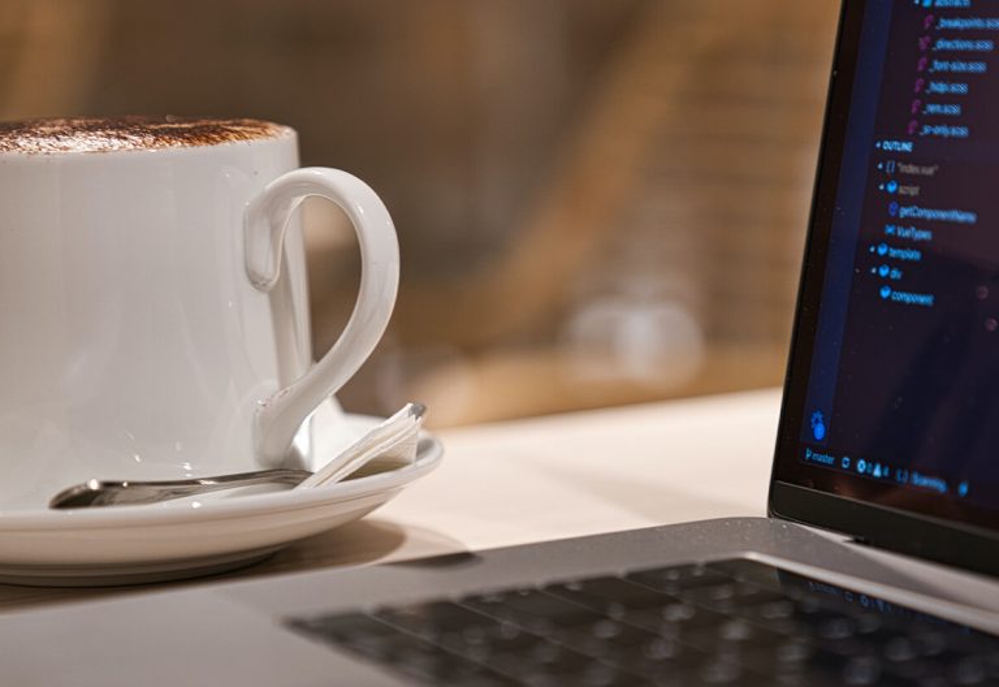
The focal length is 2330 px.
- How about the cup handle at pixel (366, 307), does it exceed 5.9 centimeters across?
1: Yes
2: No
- 2
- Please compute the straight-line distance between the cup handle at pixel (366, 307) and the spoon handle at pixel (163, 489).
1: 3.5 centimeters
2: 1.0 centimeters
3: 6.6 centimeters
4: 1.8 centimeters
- 3
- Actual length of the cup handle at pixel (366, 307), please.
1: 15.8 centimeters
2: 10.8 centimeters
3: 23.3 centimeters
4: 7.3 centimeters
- 4
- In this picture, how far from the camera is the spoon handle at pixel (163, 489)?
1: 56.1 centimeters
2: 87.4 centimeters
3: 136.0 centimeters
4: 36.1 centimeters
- 1
